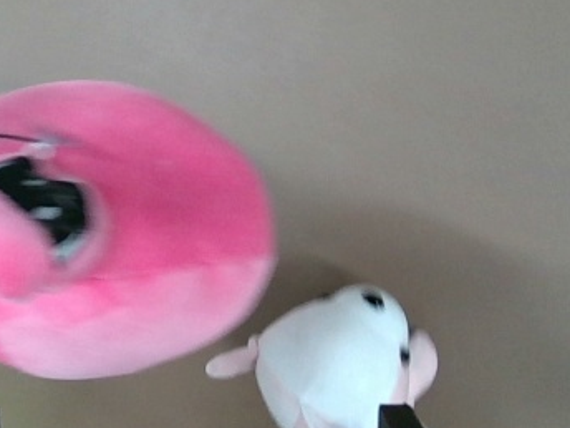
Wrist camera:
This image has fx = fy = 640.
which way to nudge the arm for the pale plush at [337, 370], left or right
right
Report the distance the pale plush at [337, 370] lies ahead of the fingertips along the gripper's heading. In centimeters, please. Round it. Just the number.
22
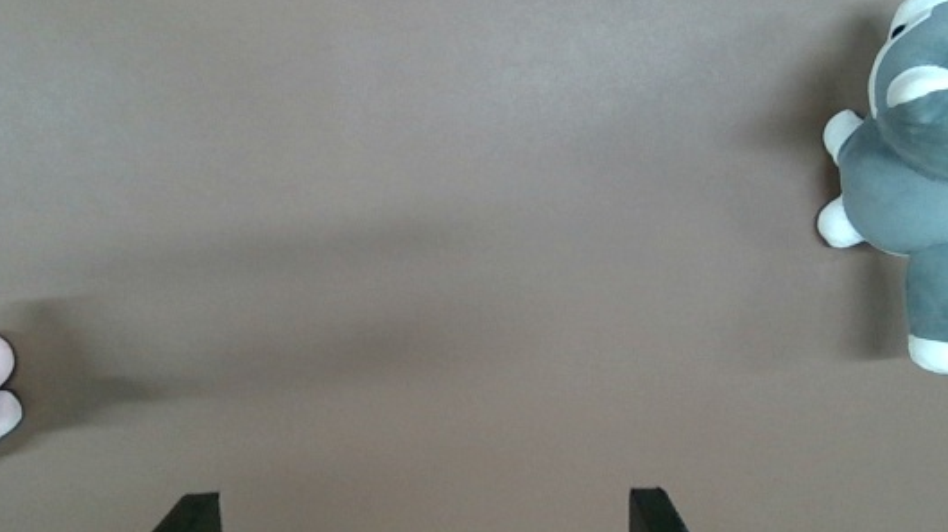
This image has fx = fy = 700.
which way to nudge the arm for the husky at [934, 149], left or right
right
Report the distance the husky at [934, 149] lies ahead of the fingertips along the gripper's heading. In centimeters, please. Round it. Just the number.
29
